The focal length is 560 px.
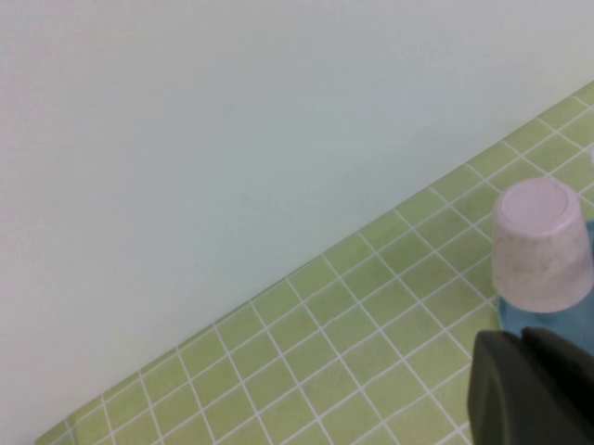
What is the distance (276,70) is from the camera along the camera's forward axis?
42.9cm

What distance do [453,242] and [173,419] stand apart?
328mm

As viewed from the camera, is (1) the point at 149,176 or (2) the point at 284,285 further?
(2) the point at 284,285

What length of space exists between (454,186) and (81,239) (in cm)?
37.6

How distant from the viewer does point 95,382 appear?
541 mm

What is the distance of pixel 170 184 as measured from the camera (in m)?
0.45

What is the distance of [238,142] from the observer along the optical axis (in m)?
0.45

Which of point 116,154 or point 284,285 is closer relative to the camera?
point 116,154

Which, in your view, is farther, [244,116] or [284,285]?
[284,285]

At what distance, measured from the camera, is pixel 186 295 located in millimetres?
528

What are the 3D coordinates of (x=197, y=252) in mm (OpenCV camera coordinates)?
(-92, 22, 505)

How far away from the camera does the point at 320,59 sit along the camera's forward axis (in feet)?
1.45

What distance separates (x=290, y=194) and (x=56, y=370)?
26.2cm

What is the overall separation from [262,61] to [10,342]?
1.008 feet

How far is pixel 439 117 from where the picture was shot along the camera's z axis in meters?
0.54

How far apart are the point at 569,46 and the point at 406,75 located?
19.5 cm

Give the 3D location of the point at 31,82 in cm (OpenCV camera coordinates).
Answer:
(-16.7, -9.0, 35.4)

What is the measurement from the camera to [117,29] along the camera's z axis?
0.36 metres

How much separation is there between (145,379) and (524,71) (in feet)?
1.61

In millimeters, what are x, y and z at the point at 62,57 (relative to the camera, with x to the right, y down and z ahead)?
(-147, -106, 353)

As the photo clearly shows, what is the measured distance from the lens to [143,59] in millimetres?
377
